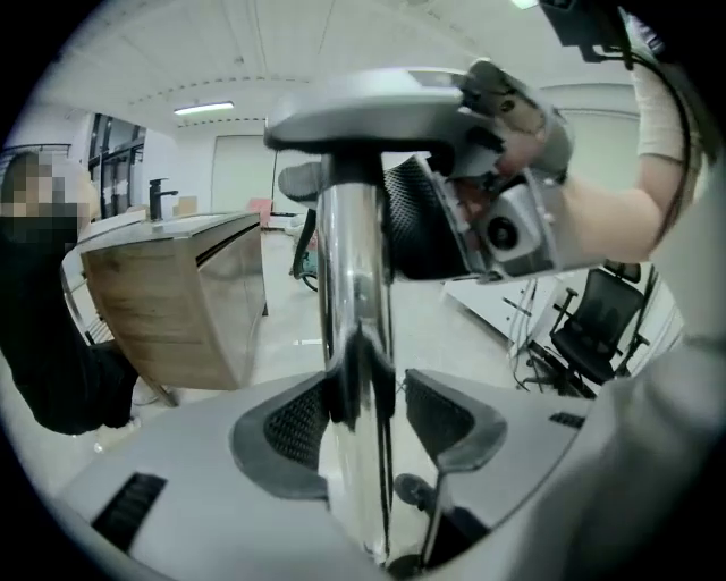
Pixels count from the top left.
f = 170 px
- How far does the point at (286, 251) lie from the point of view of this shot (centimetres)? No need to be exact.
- It's roughly 276 centimetres from the lens.
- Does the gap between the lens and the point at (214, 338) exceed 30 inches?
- No.
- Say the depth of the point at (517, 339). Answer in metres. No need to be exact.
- It's about 1.06 metres away.
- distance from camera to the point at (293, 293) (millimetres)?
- Depth: 1554 millimetres.
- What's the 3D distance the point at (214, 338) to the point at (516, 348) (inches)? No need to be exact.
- It's about 71 inches.
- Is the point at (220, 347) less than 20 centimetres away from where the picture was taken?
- No.
